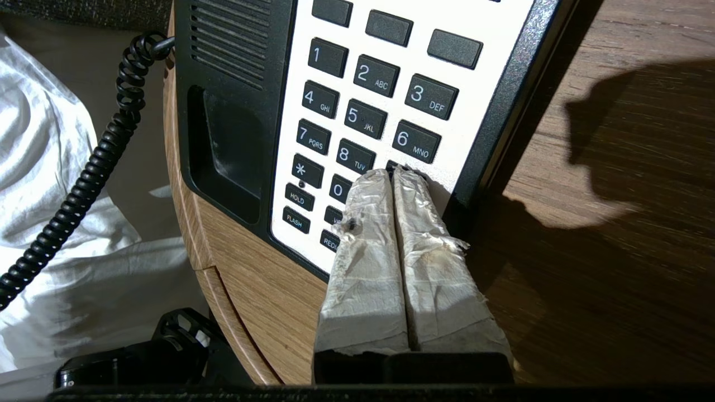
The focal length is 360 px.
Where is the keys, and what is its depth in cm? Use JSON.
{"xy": [357, 119], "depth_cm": 12.5}
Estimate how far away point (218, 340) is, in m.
0.55
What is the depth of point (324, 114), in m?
0.13
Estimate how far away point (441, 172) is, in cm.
11.6
